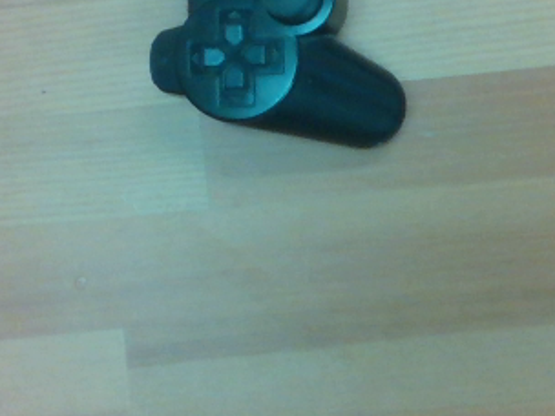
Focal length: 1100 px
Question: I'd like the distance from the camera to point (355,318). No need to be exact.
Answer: Approximately 44 cm

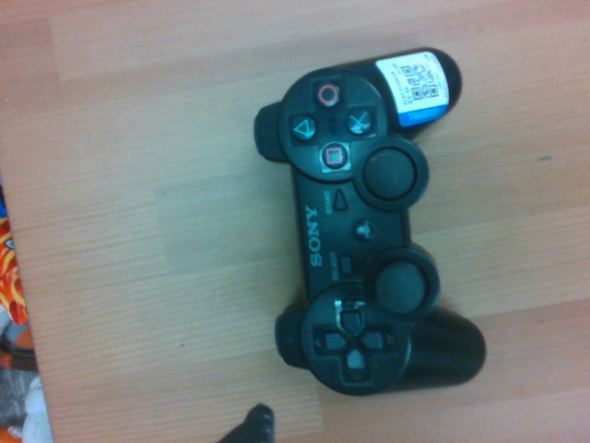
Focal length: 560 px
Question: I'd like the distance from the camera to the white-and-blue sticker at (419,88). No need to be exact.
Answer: Approximately 24 cm

